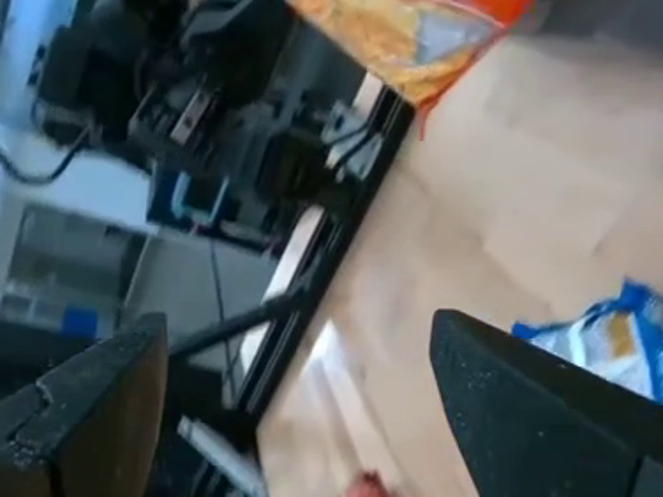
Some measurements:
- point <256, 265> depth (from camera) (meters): 3.58
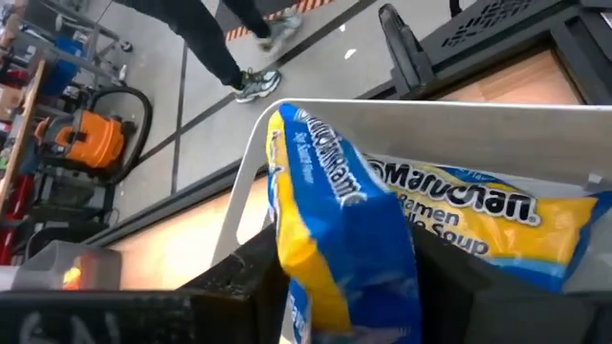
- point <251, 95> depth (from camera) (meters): 1.78
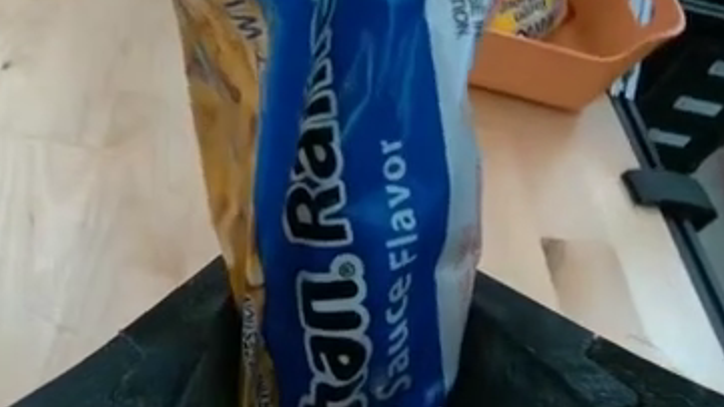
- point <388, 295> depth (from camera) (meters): 0.07
